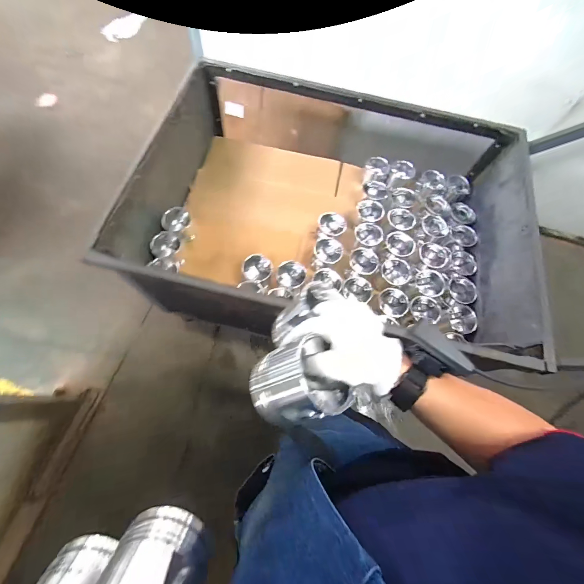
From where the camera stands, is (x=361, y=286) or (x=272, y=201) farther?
(x=272, y=201)

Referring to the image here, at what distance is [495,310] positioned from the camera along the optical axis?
0.88 meters

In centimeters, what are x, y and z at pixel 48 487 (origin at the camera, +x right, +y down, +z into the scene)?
(-95.3, 76.6, 106.0)

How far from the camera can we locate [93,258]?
0.61 m

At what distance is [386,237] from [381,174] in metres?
0.30

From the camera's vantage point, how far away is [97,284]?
3.923 ft

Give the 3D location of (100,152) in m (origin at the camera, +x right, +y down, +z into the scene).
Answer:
(-1.145, -0.832, 1.640)

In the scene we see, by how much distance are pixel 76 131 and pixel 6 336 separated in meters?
1.18

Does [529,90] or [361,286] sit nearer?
[361,286]

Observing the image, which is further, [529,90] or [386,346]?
[529,90]

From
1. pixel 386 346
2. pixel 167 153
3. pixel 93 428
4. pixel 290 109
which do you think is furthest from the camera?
pixel 290 109

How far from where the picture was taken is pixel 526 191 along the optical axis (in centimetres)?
84.2

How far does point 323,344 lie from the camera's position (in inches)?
13.75

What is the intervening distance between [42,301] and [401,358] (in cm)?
148.1

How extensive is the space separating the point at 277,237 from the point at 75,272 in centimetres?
89.1

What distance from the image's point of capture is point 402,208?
104.5cm

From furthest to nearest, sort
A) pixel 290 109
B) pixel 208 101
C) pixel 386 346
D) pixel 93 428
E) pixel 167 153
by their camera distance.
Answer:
pixel 290 109 → pixel 93 428 → pixel 208 101 → pixel 167 153 → pixel 386 346

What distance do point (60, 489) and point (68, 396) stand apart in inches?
14.04

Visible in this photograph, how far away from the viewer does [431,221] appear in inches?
41.09

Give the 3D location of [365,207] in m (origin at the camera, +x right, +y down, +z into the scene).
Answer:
(0.265, -0.307, 1.048)

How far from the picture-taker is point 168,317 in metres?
1.26

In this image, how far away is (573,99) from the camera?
1.09 metres

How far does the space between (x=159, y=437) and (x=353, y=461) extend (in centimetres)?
112.5
